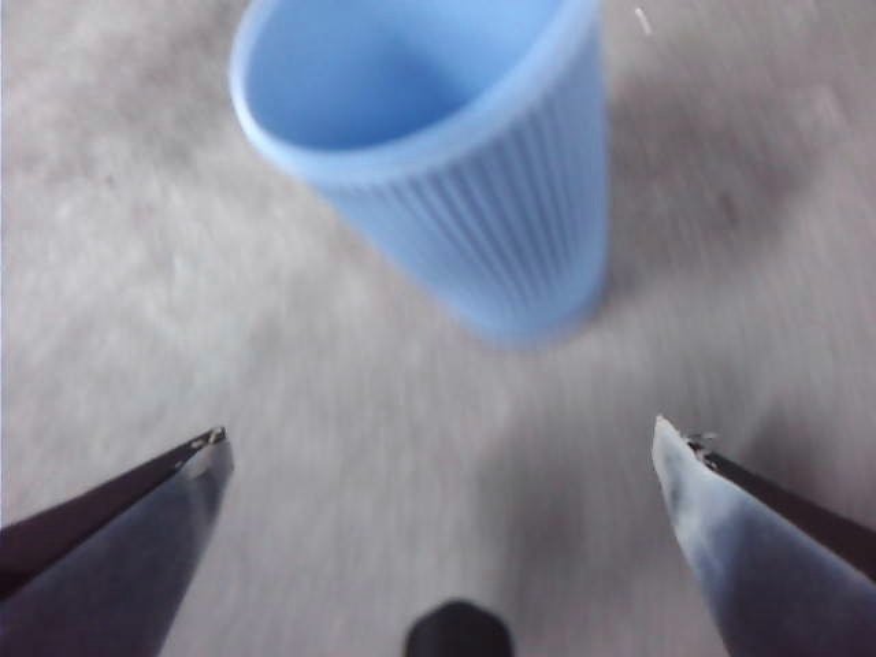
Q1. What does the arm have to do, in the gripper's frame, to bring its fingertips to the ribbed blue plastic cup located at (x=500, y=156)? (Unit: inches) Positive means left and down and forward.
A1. (-0.4, -2.4, 0.3)

